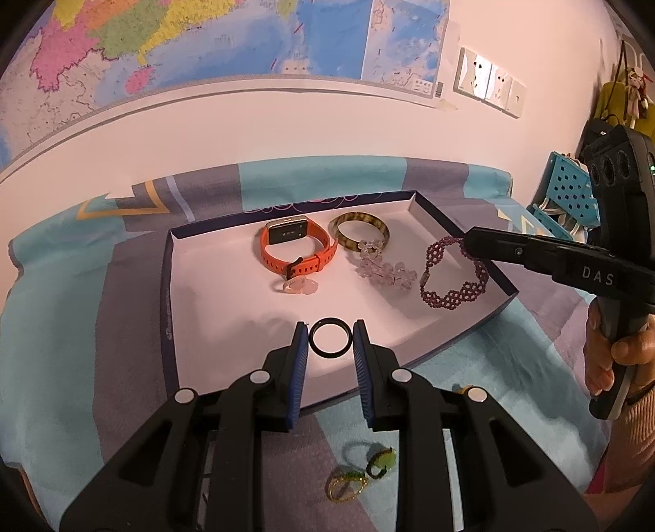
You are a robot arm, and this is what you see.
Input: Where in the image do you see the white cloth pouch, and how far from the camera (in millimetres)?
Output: not in the image
Input: What's the camera depth reading for the white tray near <229, 311>?
Output: ~186 millimetres
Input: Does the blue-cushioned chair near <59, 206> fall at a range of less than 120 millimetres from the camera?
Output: not in view
Input: Which one is closer up, the point at <519, 340> or the point at <483, 284>?
Output: the point at <483, 284>
